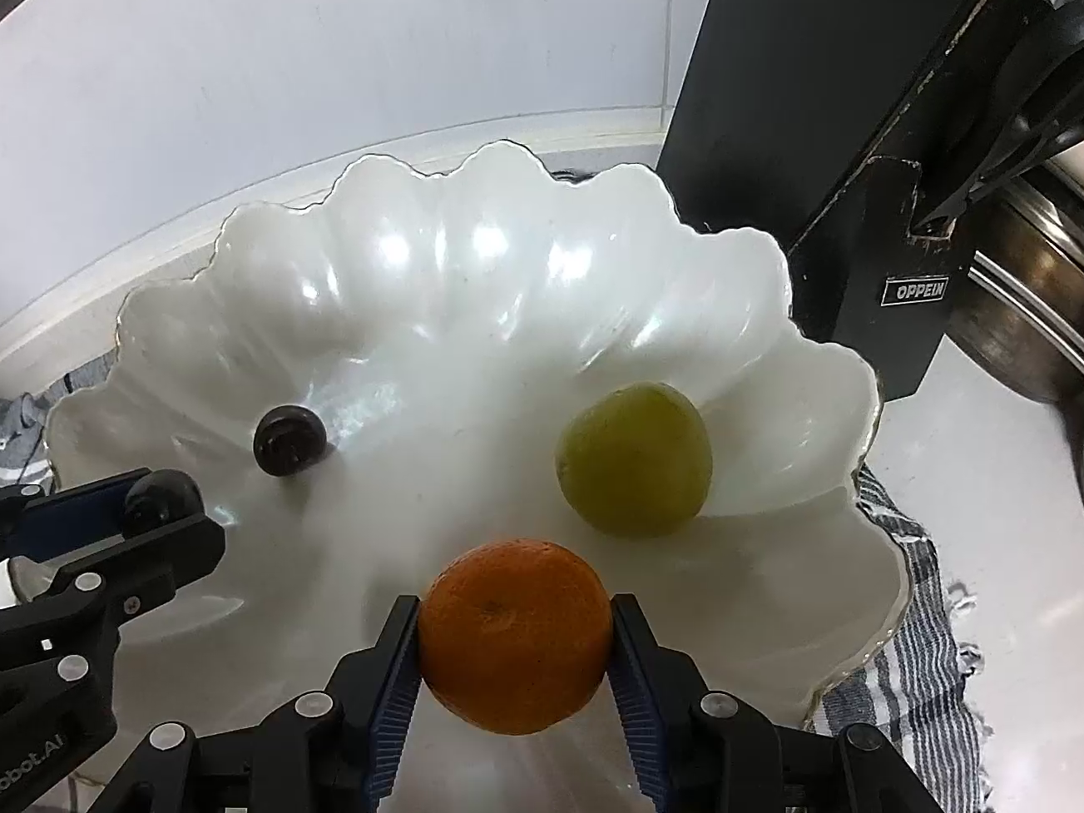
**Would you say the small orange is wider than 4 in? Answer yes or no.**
No.

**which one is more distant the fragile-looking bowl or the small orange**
The fragile-looking bowl.

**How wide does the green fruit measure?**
1.8 in.

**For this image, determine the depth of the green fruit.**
5.4 in.

